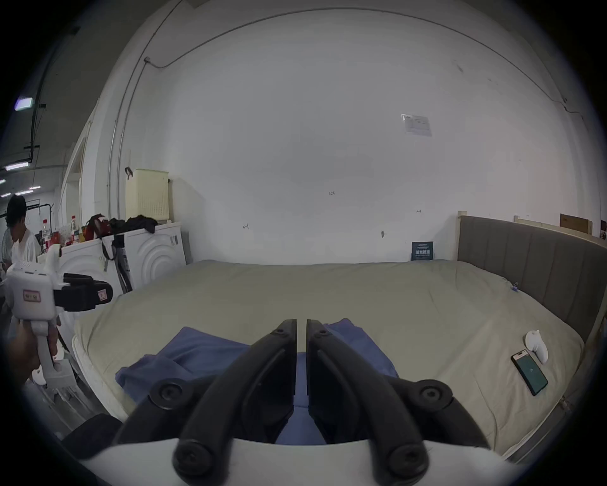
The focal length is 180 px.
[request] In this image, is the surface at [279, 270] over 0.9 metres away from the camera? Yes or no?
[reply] Yes
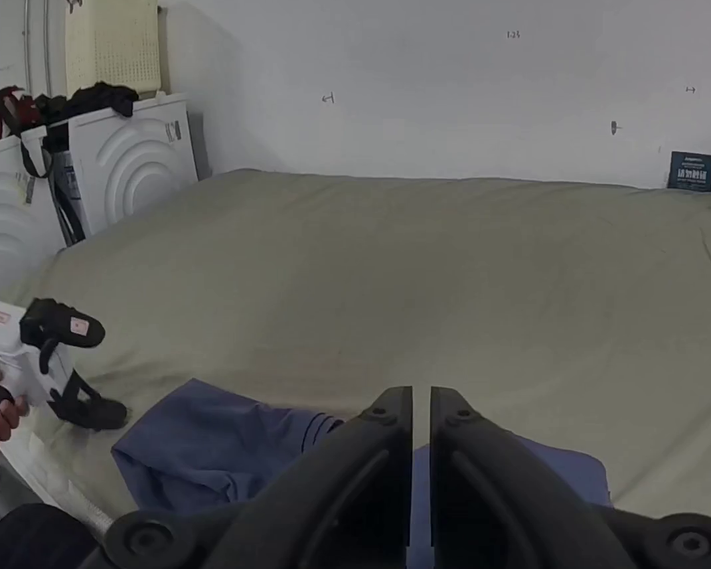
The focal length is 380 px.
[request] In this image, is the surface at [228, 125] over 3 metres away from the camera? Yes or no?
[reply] No
